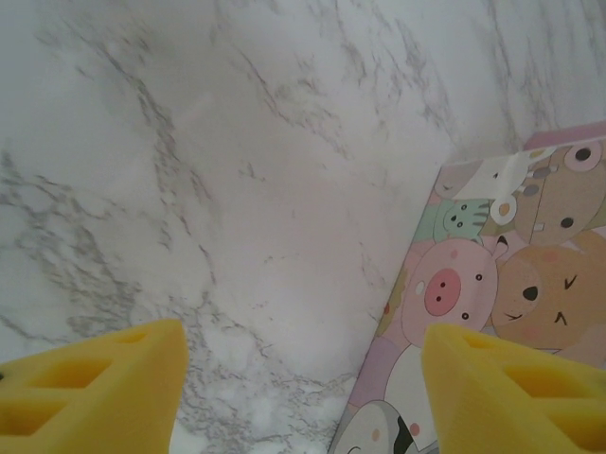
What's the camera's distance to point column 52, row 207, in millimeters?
139 mm
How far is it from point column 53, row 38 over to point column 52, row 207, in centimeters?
6 cm
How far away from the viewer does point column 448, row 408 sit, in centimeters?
8 cm
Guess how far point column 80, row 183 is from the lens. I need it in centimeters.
14 cm
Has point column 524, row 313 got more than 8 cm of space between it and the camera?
Yes
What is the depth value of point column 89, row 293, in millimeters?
145 mm
